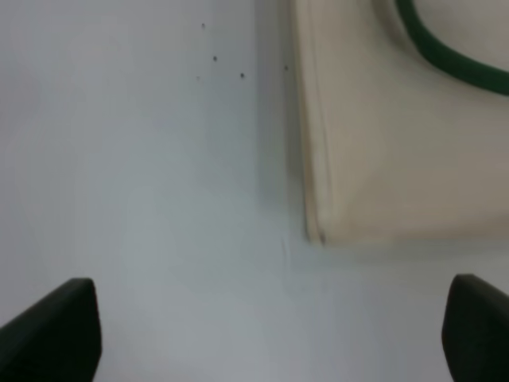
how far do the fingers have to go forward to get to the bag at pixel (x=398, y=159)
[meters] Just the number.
0.213
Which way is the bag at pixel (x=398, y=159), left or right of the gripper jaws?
right
